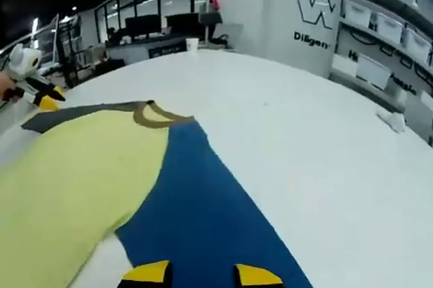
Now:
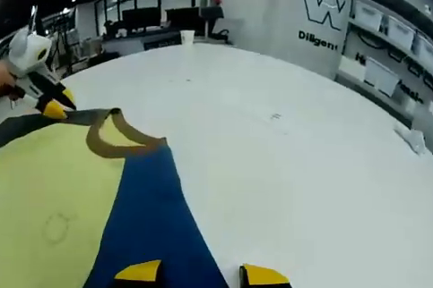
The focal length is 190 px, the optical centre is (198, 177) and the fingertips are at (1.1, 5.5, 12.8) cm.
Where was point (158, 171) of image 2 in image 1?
[193, 141]
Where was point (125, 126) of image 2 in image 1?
[161, 110]
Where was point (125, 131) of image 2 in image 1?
[162, 113]
